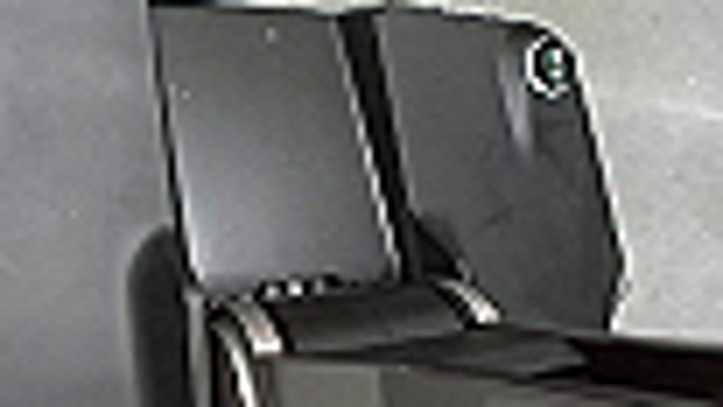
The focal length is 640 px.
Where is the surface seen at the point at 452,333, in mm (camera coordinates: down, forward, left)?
(74, 365, -51)

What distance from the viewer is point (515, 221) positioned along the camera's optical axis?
0.570m

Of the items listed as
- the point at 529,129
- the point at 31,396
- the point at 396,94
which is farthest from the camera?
the point at 529,129

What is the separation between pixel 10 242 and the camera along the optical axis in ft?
1.227

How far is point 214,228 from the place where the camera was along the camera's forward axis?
0.470m

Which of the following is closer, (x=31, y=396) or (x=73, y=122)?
(x=31, y=396)

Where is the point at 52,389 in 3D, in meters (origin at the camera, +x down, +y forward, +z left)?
(0.112, 0.362, 0.185)

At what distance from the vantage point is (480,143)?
1.878ft

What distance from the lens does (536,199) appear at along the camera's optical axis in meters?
0.589

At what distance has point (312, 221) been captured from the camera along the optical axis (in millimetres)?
511

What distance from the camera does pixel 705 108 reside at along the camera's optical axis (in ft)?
4.080

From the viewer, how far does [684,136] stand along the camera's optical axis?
1.207m

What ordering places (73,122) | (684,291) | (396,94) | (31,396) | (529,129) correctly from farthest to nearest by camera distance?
1. (684,291)
2. (529,129)
3. (396,94)
4. (73,122)
5. (31,396)

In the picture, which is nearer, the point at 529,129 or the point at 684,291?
the point at 529,129

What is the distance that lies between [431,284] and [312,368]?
148 millimetres

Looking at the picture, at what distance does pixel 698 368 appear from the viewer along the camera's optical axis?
10.73 inches

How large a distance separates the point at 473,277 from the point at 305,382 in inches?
9.40

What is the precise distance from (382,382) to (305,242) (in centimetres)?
20.9

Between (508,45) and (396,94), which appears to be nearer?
(396,94)

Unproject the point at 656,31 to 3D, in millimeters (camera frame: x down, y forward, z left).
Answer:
(-303, 1198, -516)

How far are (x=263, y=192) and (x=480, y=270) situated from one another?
0.190 metres

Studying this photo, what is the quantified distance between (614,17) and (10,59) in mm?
1021

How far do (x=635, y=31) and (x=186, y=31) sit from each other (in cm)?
91.2
